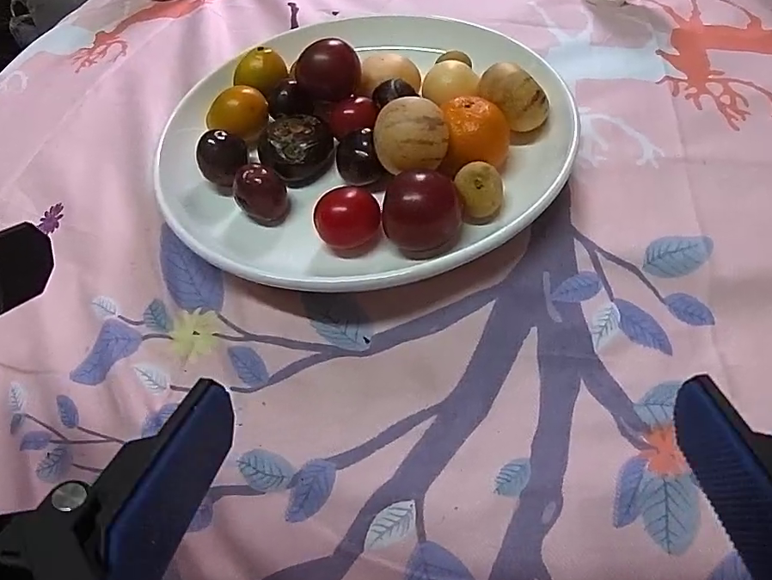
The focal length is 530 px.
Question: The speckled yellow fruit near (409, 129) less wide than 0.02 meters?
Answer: no

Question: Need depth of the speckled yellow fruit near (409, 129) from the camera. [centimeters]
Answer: 25.6 centimeters

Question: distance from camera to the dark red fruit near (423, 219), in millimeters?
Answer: 245 millimeters

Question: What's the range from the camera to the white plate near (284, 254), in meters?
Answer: 0.265 meters

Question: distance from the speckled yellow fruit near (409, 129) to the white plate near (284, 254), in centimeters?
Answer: 9.1 centimeters

